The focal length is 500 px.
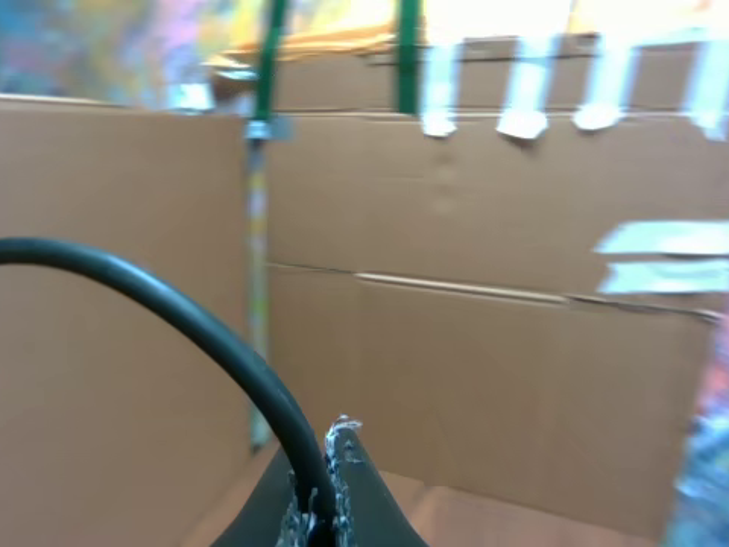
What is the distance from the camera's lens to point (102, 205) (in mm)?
637

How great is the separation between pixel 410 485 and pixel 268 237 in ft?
1.977

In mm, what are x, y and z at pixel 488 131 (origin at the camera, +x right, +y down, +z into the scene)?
(204, -237, 839)

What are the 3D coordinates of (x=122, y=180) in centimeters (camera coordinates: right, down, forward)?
(-33.8, -13.1, 66.4)

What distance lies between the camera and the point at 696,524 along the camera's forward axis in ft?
2.990

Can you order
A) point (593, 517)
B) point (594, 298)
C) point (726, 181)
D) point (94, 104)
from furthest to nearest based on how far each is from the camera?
point (593, 517)
point (594, 298)
point (726, 181)
point (94, 104)

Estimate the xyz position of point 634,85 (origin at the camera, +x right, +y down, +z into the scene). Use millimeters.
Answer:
(400, -280, 761)

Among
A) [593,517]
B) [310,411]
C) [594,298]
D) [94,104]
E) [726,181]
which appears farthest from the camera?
[310,411]

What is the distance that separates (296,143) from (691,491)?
0.947 metres

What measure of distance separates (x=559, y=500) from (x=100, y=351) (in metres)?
0.871

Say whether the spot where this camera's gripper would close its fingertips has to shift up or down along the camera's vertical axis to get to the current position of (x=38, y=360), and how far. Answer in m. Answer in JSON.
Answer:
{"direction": "down", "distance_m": 0.073}

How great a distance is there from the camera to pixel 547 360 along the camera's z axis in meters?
0.911

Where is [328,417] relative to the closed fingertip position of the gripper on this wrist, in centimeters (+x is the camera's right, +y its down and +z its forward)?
(-7.3, 28.6, 100.4)

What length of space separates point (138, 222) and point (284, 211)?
1.122ft

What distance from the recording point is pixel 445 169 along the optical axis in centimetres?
87.8

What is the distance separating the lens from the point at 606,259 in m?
0.835

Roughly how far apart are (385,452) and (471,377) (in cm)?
27.0

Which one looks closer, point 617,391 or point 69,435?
point 69,435

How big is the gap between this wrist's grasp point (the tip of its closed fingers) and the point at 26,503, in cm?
67.5

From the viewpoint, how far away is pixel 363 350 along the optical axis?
1.026 metres

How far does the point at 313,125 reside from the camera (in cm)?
92.9

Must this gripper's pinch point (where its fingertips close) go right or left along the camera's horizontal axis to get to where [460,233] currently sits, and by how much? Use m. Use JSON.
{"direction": "right", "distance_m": 0.178}

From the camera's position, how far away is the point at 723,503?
2.917ft

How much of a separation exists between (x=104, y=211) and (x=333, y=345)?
0.549 meters

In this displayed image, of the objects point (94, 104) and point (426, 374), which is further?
point (426, 374)

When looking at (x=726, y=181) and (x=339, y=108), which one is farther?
(x=339, y=108)

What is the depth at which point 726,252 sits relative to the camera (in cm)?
78.2
